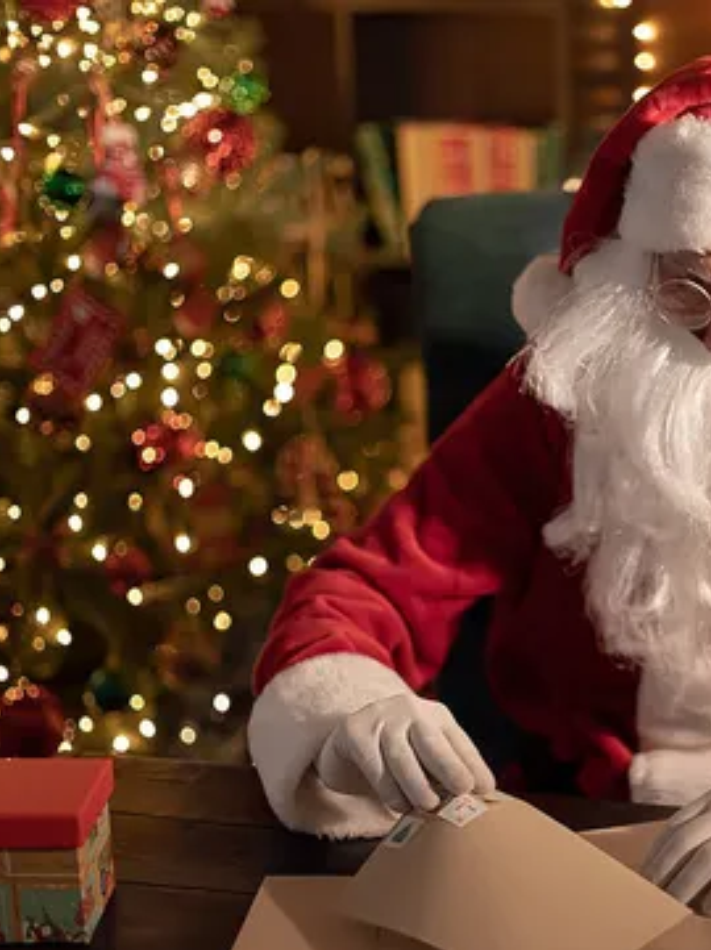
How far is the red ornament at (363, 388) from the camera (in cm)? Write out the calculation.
Endpoints: (354, 350), (354, 417)
True span ≈ 13.3 cm
Span in the image = 417 − 350 = 67 px
Focal length ≈ 1560 px
Depth = focal length × true span / span in the image = 1560 × 13.3 / 67 = 309.7 cm
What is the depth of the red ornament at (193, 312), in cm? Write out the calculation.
Endpoints: (196, 288), (196, 337)
True span ≈ 8.9 cm
Span in the image = 337 − 288 = 49 px
Depth = focal length × true span / span in the image = 1560 × 8.9 / 49 = 283.3 cm
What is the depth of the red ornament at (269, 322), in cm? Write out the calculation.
Endpoints: (273, 298), (273, 347)
True span ≈ 9.1 cm
Span in the image = 347 − 298 = 49 px
Depth = focal length × true span / span in the image = 1560 × 9.1 / 49 = 289.7 cm
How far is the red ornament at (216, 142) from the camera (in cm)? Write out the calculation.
Endpoints: (185, 142), (257, 142)
True span ≈ 12.9 cm
Span in the image = 257 − 185 = 72 px
Depth = focal length × true span / span in the image = 1560 × 12.9 / 72 = 279.5 cm
